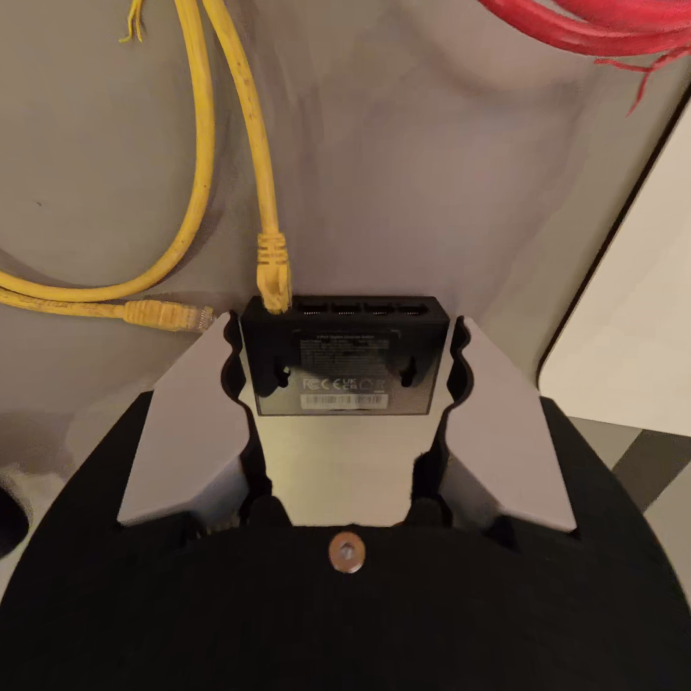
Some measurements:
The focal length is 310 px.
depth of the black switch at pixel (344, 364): 135 millimetres.
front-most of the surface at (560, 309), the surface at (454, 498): The surface at (454, 498).
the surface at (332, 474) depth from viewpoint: 196 millimetres.
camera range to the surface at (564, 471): 67 millimetres.
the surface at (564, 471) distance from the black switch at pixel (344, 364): 86 millimetres.
